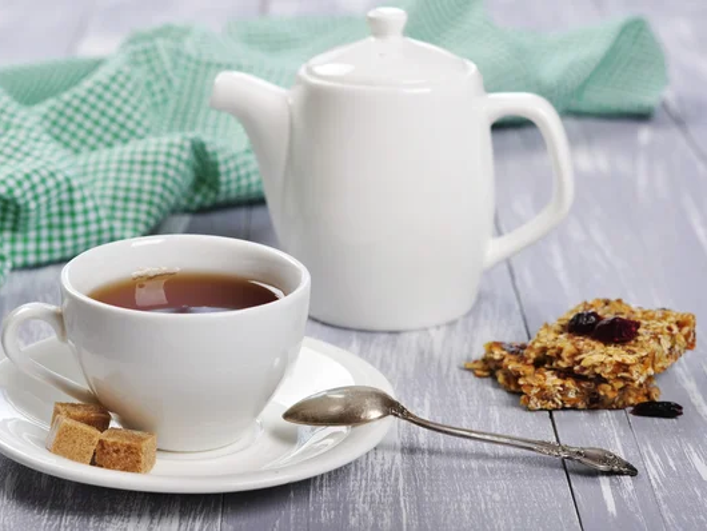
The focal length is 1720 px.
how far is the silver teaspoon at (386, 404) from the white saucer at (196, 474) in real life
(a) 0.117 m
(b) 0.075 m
(b)
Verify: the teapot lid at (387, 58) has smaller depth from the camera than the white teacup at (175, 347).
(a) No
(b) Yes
(a)
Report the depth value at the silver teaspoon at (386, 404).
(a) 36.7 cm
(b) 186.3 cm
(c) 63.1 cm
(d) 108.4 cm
(c)
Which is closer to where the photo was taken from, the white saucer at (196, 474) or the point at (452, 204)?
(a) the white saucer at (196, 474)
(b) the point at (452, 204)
(a)
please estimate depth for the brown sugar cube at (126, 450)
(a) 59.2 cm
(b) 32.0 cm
(a)
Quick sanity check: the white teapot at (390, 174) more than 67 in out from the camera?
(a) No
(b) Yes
(a)
